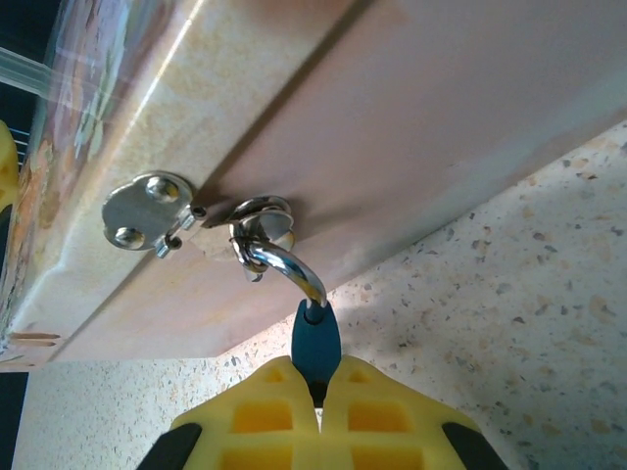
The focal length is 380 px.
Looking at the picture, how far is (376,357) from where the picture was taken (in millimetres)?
118

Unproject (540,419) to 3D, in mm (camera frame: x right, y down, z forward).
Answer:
(50, 40, 84)

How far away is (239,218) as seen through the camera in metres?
0.08

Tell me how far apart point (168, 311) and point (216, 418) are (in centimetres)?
5.8

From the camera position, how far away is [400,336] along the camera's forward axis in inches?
4.45

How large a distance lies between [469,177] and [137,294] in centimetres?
8.9

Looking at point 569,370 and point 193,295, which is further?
point 193,295

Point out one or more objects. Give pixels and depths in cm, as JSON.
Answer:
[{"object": "small metal plate", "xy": [148, 210], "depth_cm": 6.7}, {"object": "padlock", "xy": [315, 338], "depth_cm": 9.2}]

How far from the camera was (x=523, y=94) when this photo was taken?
2.78 inches

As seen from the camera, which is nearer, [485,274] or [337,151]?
[337,151]

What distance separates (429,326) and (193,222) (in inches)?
2.77

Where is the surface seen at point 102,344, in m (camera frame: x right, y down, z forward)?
(-0.071, 0.035, 0.127)

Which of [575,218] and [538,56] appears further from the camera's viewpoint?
[575,218]

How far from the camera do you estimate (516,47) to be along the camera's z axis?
61 millimetres

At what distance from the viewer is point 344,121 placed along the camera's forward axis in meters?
0.07

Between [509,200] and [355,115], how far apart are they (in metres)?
0.06

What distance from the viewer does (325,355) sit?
89mm

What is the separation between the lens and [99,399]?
298 mm
